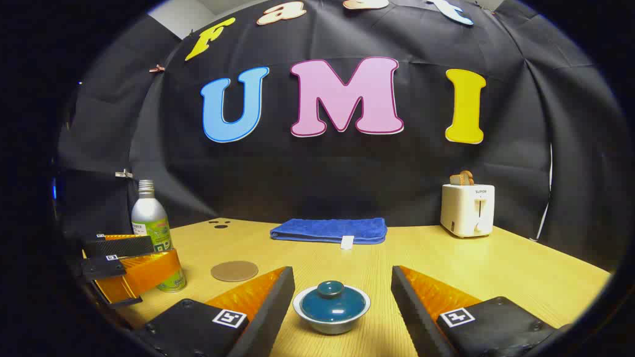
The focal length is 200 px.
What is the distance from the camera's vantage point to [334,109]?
64.8 cm

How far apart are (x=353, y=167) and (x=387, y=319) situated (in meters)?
0.56

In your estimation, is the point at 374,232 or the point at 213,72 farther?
the point at 213,72

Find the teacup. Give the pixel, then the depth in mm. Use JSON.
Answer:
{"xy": [331, 315], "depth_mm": 146}

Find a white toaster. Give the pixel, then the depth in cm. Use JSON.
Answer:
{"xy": [467, 209], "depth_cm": 43.0}

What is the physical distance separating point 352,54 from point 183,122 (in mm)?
844

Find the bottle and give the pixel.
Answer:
(156, 236)

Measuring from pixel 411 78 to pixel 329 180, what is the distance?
0.52 metres

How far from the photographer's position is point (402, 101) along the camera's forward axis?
1.917 ft

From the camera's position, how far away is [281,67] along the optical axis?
661 millimetres

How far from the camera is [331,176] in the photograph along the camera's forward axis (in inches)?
27.95

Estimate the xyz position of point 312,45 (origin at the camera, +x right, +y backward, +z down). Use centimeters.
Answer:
(-4.1, -61.6, -60.4)

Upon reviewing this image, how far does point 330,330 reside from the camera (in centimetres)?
15.1

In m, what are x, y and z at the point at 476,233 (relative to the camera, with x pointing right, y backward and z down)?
(0.456, -0.409, 0.180)

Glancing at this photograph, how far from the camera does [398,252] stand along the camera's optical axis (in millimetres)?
430

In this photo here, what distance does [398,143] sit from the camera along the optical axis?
62.7 cm

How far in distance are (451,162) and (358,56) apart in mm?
567

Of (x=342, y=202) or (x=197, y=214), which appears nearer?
(x=342, y=202)

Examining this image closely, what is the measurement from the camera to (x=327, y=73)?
62.6 centimetres

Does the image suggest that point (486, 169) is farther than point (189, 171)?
No

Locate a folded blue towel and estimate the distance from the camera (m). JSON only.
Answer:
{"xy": [330, 230], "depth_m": 0.611}
